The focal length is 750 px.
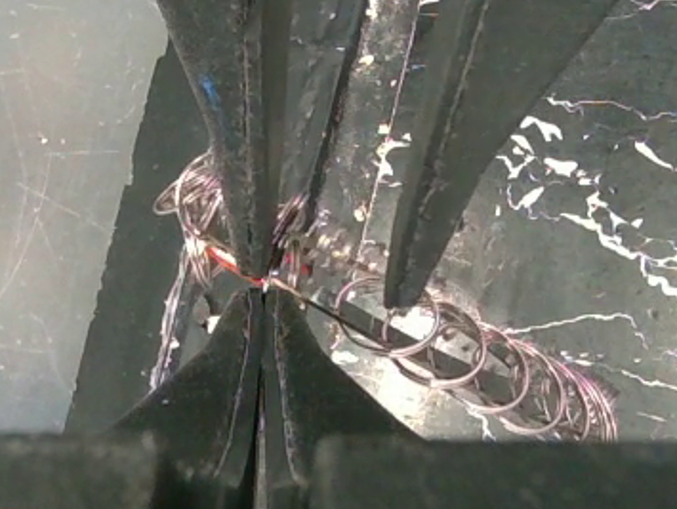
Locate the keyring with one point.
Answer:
[512,374]

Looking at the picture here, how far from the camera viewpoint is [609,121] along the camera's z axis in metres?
0.358

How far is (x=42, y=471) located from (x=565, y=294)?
349mm

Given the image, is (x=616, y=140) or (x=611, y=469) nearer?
(x=611, y=469)

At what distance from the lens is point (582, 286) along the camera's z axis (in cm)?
35.8

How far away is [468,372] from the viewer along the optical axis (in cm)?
36.8

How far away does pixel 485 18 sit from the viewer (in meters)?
0.094

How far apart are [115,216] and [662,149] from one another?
300mm

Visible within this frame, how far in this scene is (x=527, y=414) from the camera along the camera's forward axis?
360 mm

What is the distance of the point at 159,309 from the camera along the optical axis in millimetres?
432

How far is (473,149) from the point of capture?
0.113 m

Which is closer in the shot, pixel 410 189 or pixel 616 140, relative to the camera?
pixel 410 189

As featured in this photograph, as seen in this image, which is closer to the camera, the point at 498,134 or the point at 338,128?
the point at 498,134

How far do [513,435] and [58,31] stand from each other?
37.0 centimetres

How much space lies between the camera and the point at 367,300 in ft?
1.283

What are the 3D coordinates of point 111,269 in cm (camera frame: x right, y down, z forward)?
(-13.8, 0.9, 44.5)

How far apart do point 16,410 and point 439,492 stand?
487mm

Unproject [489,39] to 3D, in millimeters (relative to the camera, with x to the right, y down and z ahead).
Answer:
(19, -28, 97)
